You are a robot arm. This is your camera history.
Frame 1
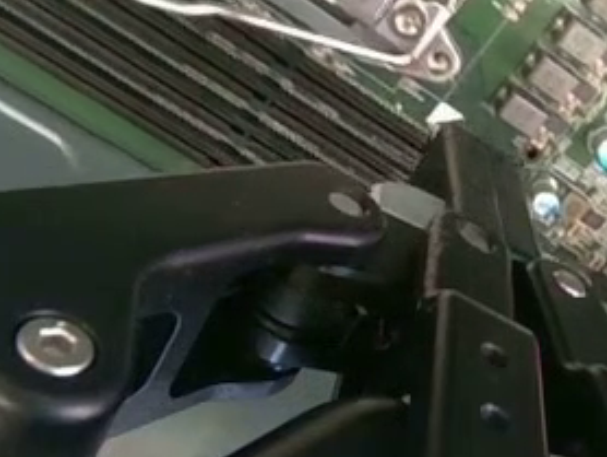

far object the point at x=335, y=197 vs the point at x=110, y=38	the point at x=110, y=38
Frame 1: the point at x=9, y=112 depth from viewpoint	21.0 cm
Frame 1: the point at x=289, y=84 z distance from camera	20.6 cm
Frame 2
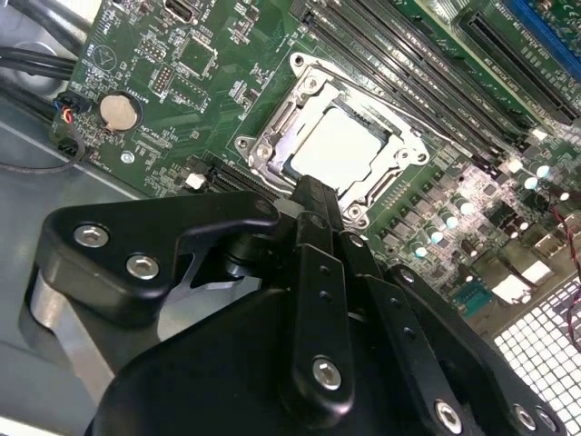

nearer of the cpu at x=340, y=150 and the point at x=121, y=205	the point at x=121, y=205
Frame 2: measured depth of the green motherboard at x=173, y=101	20.3 cm
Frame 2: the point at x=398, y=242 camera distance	25.3 cm
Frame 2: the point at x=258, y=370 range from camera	6.5 cm
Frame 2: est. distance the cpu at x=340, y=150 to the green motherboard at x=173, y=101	10.0 cm
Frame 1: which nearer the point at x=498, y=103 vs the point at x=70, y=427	the point at x=70, y=427
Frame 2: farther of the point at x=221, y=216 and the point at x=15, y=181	the point at x=15, y=181
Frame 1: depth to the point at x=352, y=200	11.5 cm
